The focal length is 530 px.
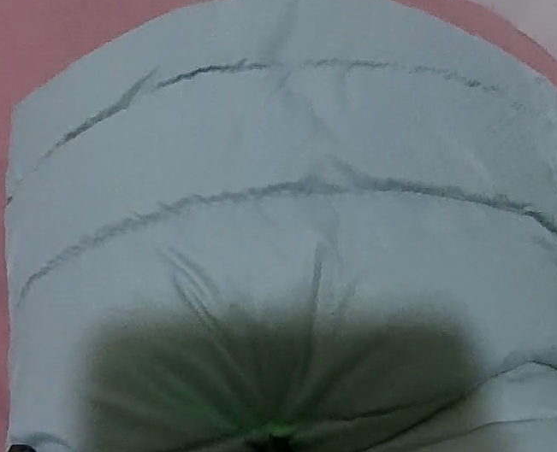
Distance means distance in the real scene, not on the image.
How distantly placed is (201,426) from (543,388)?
0.091 meters

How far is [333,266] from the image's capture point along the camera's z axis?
0.116m

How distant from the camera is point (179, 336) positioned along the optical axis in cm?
10.2

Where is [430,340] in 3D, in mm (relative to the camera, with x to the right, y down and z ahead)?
(36, 25, 118)

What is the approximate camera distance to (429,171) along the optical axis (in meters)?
0.136

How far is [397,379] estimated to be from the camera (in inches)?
4.50

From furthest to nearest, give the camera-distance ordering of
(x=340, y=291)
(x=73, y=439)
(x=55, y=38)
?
(x=55, y=38)
(x=340, y=291)
(x=73, y=439)

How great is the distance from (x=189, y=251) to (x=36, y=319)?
0.040m

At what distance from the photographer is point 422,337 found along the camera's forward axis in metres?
0.117

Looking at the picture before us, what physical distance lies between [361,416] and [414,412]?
14 millimetres

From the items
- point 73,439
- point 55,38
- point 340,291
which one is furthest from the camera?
point 55,38

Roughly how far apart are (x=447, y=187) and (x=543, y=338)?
0.049 meters

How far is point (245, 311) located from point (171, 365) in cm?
1.9

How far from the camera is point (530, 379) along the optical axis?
124 millimetres

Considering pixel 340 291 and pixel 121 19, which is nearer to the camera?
pixel 340 291

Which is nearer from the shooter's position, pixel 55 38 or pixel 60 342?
pixel 60 342

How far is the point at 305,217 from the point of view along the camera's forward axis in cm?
12.0

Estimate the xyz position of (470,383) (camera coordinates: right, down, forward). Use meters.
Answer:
(0.048, 0.035, 0.120)

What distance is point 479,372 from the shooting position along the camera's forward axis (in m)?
0.121

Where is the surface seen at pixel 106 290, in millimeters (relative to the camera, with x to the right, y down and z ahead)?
(-37, 14, 108)

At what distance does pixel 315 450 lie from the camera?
4.28 inches

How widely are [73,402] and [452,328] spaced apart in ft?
0.288
